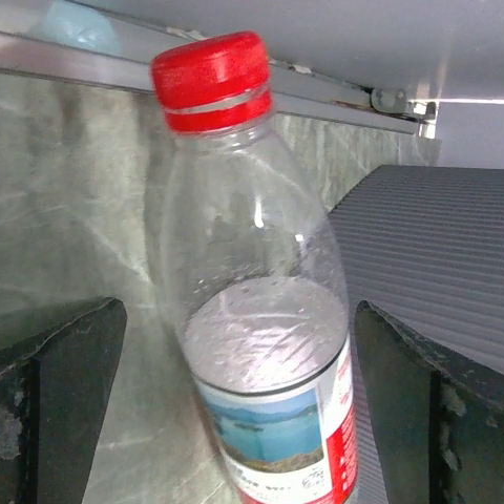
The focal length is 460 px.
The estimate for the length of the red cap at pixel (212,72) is 3.1 centimetres.
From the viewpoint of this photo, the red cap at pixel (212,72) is 11.2 centimetres away.
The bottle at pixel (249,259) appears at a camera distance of 14.1 centimetres.
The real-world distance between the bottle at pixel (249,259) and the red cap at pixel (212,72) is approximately 5.6 centimetres.
